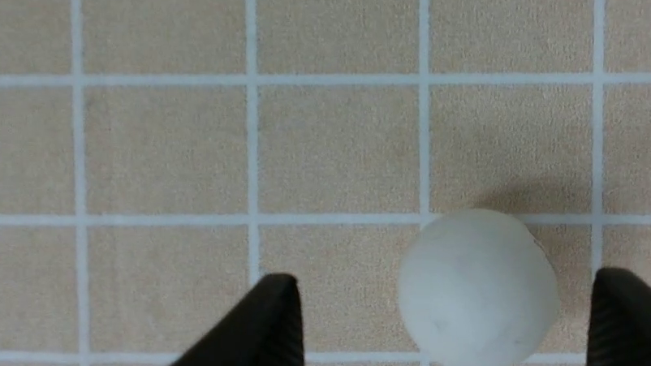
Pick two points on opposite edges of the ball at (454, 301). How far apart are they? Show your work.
Real size ≈ 3.8 cm
Endpoints: (405, 325), (546, 258)
Size in the image = √((546 − 405)² + (325 − 258)²) = 156 px
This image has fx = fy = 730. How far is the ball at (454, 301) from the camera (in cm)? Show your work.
Depth = focal length × real size ÷ size in the image = 730 × 3.8 ÷ 156 = 17.8 cm
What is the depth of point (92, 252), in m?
0.211
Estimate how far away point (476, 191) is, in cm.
20.9
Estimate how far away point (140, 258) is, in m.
0.211
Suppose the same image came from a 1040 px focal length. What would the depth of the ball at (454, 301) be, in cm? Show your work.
Depth = focal length × real size ÷ size in the image = 1040 × 3.8 ÷ 156 = 25.3 cm
